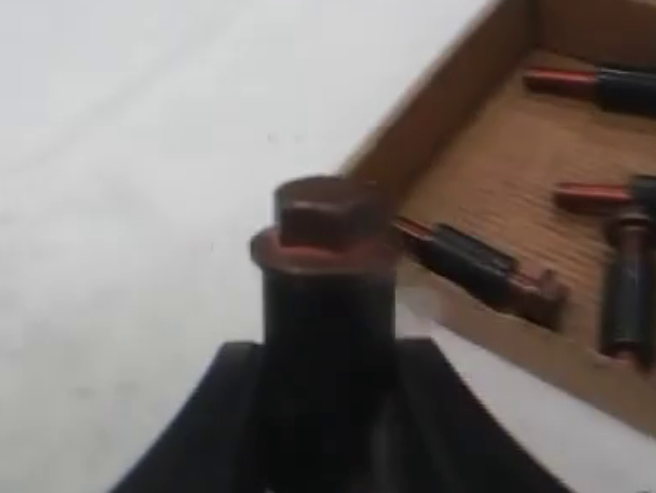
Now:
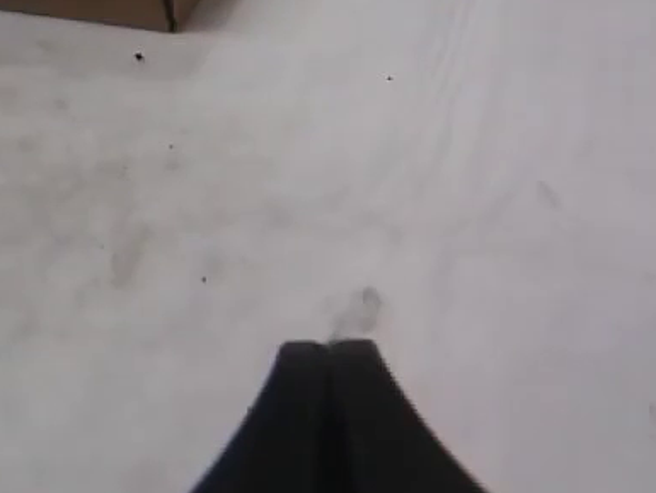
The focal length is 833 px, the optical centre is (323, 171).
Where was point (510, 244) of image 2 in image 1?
out of view
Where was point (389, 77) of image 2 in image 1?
out of view
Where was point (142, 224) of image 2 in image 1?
out of view
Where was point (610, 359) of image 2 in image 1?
out of view
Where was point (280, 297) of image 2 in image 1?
out of view
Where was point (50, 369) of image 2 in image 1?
out of view
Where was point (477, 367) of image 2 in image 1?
out of view
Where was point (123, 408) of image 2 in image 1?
out of view
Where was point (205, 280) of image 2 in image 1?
out of view
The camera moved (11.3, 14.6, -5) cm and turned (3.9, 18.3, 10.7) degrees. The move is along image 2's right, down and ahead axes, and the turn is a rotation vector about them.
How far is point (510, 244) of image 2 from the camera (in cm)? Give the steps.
Match in image 1: out of view, so can't triangulate
Estimated depth ≈ 25.8 cm
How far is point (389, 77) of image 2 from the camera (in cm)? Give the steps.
Match in image 1: out of view, so can't triangulate
Estimated depth ≈ 31.4 cm
